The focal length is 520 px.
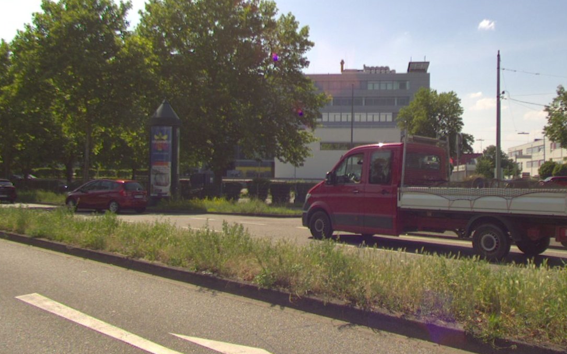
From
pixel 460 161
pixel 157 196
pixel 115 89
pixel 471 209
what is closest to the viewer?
pixel 471 209

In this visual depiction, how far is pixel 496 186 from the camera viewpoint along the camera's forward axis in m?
9.37

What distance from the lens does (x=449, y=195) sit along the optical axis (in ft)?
32.5

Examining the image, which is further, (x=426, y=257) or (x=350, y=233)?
(x=350, y=233)

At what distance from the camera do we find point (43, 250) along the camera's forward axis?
34.5 feet

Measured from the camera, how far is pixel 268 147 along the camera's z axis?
116ft

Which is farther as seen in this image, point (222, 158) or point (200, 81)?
point (200, 81)

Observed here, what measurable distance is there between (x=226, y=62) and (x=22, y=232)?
78.7 ft

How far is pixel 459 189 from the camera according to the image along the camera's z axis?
11093 mm

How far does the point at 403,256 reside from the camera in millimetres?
9979

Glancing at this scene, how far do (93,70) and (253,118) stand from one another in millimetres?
10750

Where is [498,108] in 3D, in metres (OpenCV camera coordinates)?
(15.05, -4.67, 35.24)

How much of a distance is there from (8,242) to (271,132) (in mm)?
23939

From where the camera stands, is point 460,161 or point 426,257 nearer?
point 426,257

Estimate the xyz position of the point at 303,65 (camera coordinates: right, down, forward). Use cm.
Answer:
(157, -794, 3794)

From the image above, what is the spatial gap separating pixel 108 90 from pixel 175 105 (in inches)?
166

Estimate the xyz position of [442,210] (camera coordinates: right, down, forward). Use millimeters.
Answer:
(3121, 637, 9985)

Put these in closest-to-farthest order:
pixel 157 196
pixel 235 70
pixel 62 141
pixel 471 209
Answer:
pixel 471 209
pixel 157 196
pixel 235 70
pixel 62 141

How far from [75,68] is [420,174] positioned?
25.1 m

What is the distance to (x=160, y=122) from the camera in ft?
85.9

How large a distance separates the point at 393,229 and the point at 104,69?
23.2 metres

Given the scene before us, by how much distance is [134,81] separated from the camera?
97.3 ft

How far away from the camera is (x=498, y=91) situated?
35.3 m
